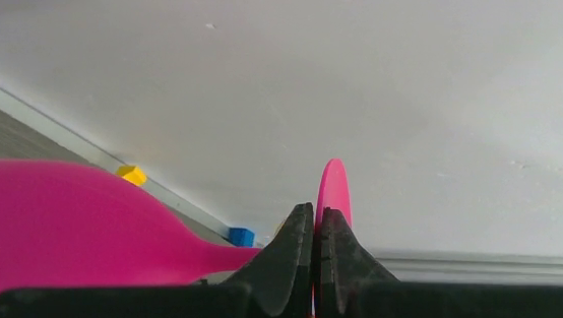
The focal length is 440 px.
1. Which one is closer up, the spot at (400, 156) or the spot at (505, 81)? Tell me briefly.
Closer: the spot at (505, 81)
2. Quick one: depth of the spot at (21, 18)? Answer in inches. Tell me briefly.
13.3 inches or so.
3. How far away does the spot at (488, 298) sit from the point where this was shot? Answer in inches. Tell me briefly.
It's 1.3 inches away.
4. What depth would a depth sensor at the camera report for the spot at (36, 38)? Answer in inches. Tell me briefly.
The depth is 14.0 inches.
5. Could you figure out which of the spot at (465, 105) and the spot at (169, 241) is farther away? Tell me briefly.
The spot at (465, 105) sits farther back.
